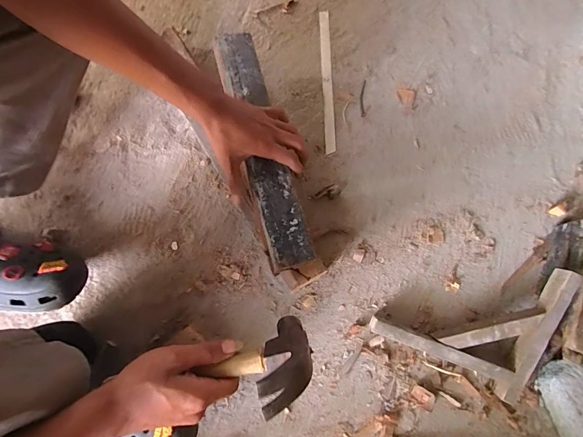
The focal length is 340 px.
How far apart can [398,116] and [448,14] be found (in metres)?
0.240

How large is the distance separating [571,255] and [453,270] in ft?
0.518

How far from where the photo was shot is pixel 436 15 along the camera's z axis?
25.29 inches

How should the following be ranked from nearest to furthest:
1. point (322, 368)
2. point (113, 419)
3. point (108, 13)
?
point (113, 419) < point (108, 13) < point (322, 368)

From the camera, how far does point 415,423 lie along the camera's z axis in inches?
18.56

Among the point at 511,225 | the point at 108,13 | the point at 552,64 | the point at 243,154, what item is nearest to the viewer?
the point at 108,13

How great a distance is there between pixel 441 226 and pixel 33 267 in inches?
23.36

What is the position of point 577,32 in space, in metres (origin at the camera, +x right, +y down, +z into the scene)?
(0.537, -0.349, 0.646)

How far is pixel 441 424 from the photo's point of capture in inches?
18.62

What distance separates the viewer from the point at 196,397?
0.306m

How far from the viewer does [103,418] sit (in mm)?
280

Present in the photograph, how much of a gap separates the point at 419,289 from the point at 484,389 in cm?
16.8

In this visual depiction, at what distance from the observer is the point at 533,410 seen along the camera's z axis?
47.9 centimetres

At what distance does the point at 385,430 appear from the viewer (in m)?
0.465

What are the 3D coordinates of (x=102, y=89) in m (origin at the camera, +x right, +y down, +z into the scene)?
(-0.334, -0.227, 0.598)

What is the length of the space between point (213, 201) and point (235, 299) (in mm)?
160

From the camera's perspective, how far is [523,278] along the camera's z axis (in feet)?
1.728

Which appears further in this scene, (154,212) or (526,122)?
(526,122)

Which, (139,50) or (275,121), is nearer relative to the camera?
(139,50)

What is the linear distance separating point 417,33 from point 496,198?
0.335 m

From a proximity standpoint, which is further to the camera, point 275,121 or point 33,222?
point 33,222

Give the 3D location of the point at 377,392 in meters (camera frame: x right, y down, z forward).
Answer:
(0.125, 0.254, 0.480)

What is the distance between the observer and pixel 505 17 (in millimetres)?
643
